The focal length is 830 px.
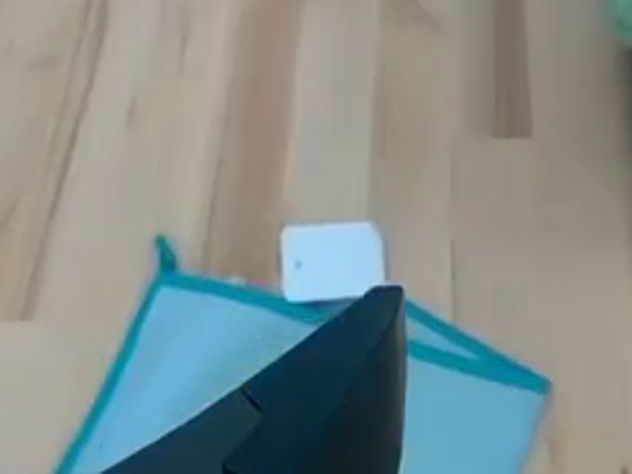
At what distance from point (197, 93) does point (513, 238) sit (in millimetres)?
191

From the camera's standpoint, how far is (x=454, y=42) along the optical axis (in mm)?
467

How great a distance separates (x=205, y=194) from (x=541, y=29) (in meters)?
0.214

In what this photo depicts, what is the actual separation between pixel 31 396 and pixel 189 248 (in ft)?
0.313

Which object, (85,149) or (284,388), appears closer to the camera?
(284,388)

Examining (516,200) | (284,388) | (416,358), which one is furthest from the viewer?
(516,200)

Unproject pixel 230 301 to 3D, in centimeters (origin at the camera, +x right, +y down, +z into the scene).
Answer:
(-3.9, 3.0, 41.0)

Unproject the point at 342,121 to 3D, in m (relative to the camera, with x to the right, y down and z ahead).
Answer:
(0.016, -0.063, 0.450)

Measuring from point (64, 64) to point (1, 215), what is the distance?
0.309ft

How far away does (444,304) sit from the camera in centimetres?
40.1

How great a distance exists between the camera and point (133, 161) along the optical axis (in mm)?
450

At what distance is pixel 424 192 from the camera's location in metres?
0.428

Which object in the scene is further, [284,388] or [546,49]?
[546,49]

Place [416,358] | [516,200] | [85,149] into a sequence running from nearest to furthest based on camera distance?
[416,358] < [516,200] < [85,149]

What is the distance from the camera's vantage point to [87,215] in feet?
1.442

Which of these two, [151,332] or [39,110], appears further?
[39,110]

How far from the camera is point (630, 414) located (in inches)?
14.53

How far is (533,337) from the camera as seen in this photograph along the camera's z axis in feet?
1.277

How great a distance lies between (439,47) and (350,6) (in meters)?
0.060

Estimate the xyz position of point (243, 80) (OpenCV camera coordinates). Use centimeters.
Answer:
(-3.9, -8.8, 46.7)

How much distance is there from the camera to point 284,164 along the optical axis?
0.443 meters

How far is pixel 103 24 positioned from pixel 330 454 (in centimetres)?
46.1

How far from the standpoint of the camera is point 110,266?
0.426m
